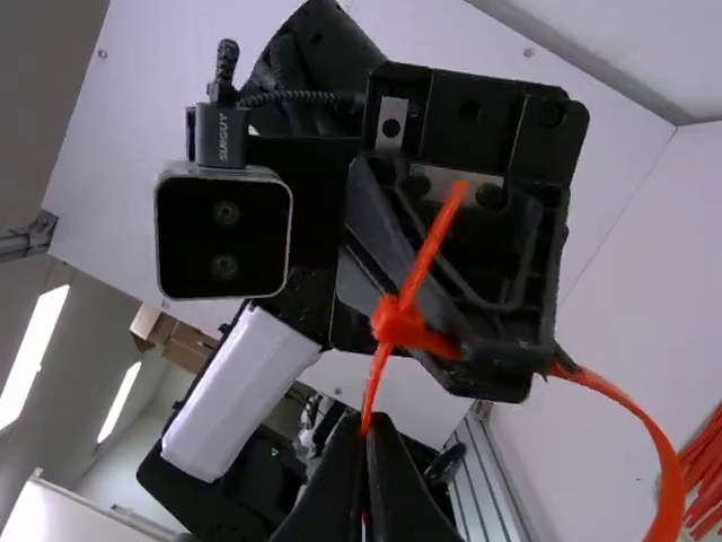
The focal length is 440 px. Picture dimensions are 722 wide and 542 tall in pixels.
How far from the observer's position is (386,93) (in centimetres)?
14.2

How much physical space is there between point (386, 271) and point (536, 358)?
44 mm

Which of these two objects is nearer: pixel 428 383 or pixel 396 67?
pixel 396 67

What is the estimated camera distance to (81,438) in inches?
146.57

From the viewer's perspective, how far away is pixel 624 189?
0.806 metres

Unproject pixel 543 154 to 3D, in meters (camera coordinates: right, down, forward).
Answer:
(0.054, -0.036, 0.131)

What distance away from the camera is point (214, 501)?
0.343m

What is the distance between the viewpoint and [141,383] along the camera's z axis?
450.5 cm

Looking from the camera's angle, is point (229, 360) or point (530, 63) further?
point (530, 63)

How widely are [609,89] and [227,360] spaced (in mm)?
807

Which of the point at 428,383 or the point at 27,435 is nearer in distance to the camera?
the point at 428,383

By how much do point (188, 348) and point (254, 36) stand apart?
7.973 ft

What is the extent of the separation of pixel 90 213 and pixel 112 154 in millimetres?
124

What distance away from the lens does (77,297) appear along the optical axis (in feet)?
9.510

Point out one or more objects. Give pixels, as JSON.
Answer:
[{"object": "cable tie", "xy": [395, 322]}]

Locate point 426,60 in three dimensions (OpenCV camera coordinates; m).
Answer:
(0.112, -0.375, 0.765)

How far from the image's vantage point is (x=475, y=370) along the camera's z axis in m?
0.078

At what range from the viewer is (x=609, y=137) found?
0.790m
